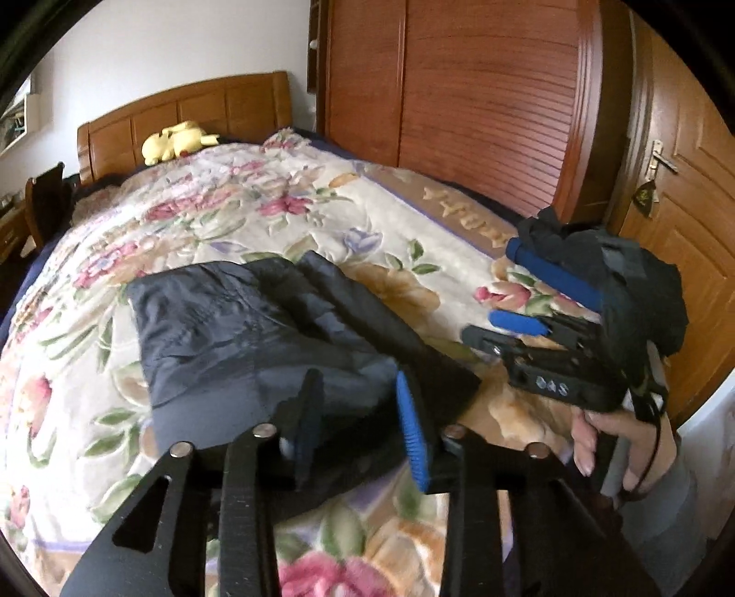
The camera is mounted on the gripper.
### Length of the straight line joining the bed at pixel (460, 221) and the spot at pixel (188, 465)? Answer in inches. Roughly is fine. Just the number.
23

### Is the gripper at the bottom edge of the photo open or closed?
The gripper is open, with a gap between its two jaws.

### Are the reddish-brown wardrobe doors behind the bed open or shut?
They are shut.

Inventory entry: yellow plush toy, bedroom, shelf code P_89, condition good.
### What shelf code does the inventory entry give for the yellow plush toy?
The shelf code for the yellow plush toy is P_89.

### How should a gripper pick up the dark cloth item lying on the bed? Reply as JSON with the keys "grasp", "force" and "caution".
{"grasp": "pinch a raised fold or an edge of the cloth", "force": "light but firm", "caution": "avoid catching the floral bedspread underneath"}

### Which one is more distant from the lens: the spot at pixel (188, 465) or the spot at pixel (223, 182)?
spot at pixel (223, 182)

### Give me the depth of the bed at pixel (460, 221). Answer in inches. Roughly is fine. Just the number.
21

